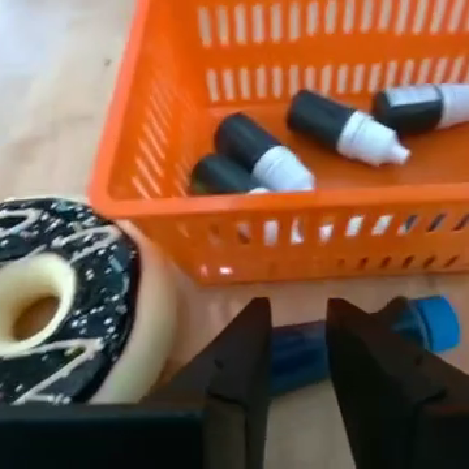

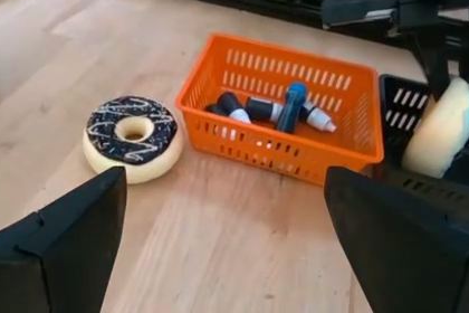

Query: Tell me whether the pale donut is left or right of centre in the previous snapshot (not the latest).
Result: left
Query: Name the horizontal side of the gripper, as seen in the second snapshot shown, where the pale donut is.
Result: right
